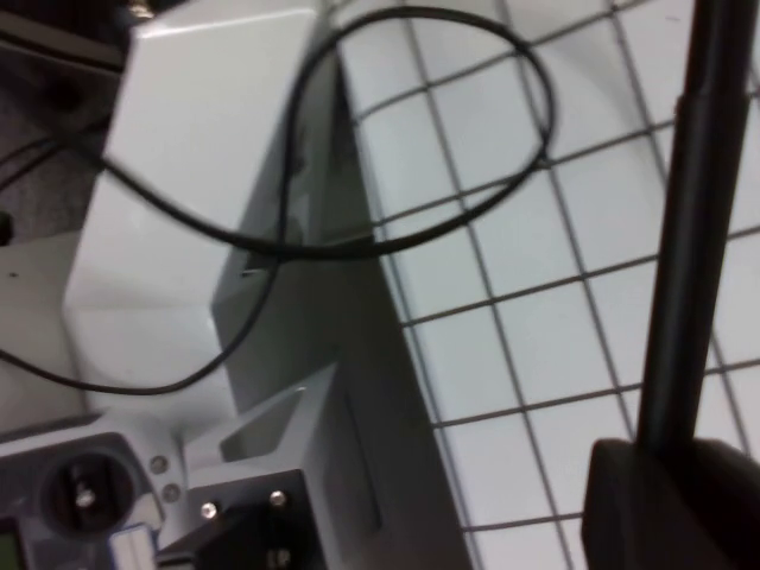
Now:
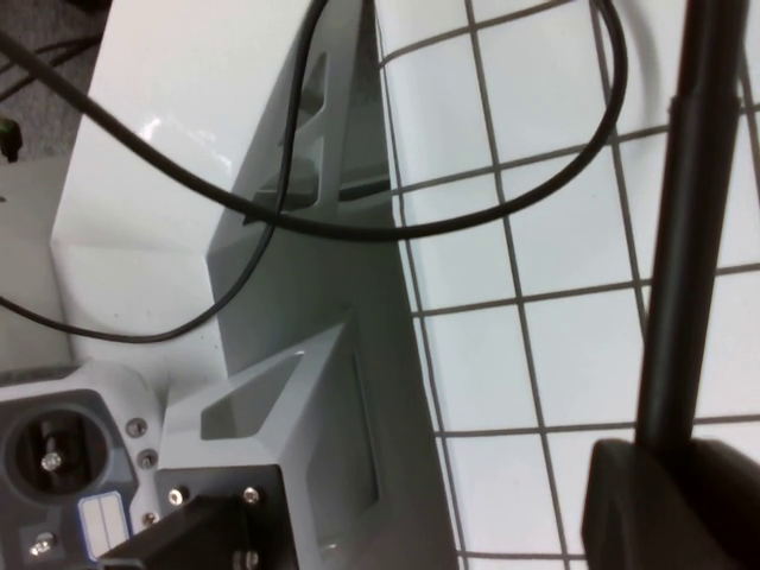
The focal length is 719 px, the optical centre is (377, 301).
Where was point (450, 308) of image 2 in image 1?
[435, 314]
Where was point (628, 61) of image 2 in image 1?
[556, 100]
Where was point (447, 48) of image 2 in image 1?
[408, 103]
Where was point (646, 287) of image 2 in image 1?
[592, 279]
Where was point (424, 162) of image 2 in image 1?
[398, 195]
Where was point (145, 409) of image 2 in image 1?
[165, 448]
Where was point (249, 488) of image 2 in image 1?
[276, 492]
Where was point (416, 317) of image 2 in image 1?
[406, 327]
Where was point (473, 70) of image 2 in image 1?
[434, 119]
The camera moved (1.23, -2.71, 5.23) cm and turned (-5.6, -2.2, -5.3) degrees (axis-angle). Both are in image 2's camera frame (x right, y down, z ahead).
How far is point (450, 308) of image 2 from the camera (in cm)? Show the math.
In image 1: (435, 314)
Lens distortion: small
Without the rotation = (435, 314) rotated by (5.6, 2.2, 5.3) degrees = (465, 250)
Parallax in y = 250 − 308 = -58 px
Pixels from centre = 250 − 301 = -51 px
Depth = (focal length × move down − pixels from centre × move ahead) ÷ parallax = (719 × (-2.71) − (-51) × 5.23) ÷ (-58) = (-1948.49 − (-266.73)) ÷ (-58) = -1681.76 ÷ (-58) = 29.0 cm
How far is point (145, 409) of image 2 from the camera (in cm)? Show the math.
In image 1: (165, 448)
Lens distortion: small
Without the rotation = (165, 448) rotated by (5.6, 2.2, 5.3) degrees = (188, 357)
Parallax in y = 357 − 409 = -52 px
Pixels from centre = 357 − 301 = 56 px
Depth = (focal length × move down − pixels from centre × move ahead) ÷ parallax = (719 × (-2.71) − 56 × 5.23) ÷ (-52) = (-1948.49 − 292.88) ÷ (-52) = -2241.37 ÷ (-52) = 43.1 cm
